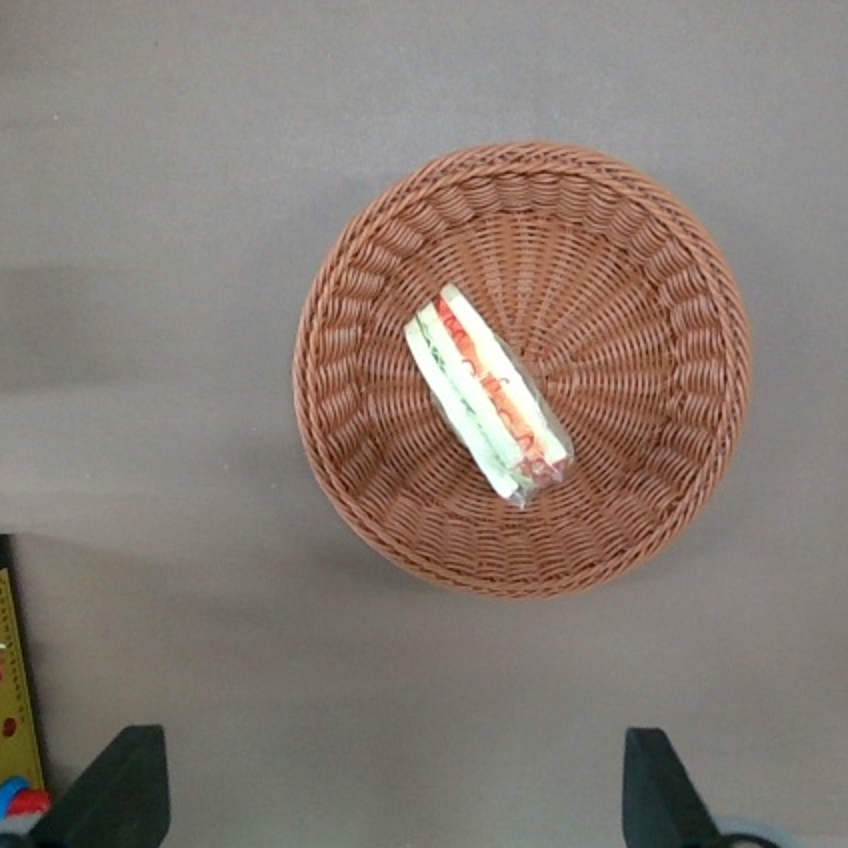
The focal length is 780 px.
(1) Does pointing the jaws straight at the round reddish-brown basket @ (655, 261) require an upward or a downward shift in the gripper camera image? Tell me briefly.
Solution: Camera frame says up.
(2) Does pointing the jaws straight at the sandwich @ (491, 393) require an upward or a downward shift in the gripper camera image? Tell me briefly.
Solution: Camera frame says up.
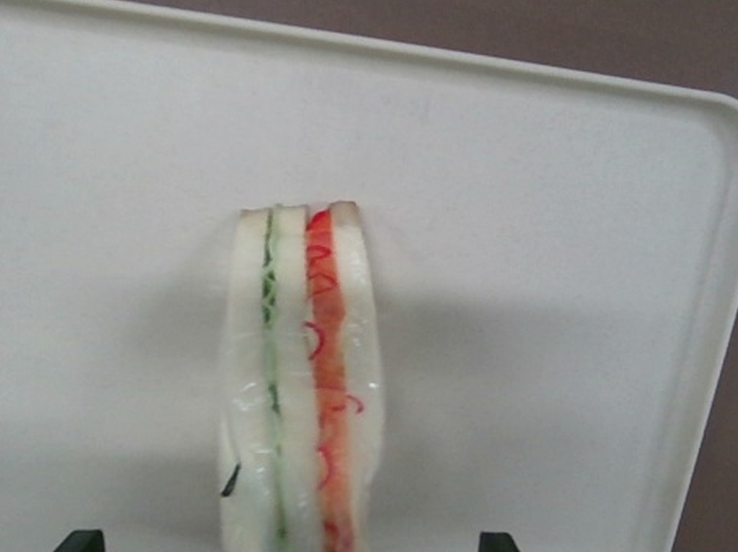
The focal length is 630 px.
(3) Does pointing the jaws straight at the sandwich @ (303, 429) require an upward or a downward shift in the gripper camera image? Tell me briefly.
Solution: Camera frame says up.
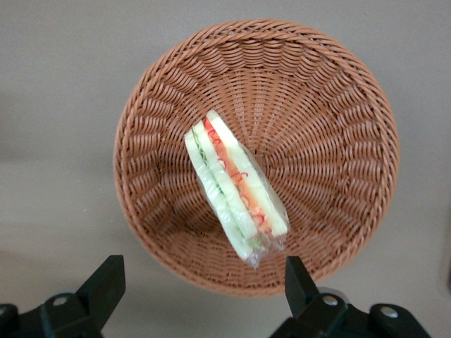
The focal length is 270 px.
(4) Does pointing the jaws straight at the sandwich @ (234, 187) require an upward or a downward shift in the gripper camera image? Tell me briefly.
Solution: Camera frame says up.
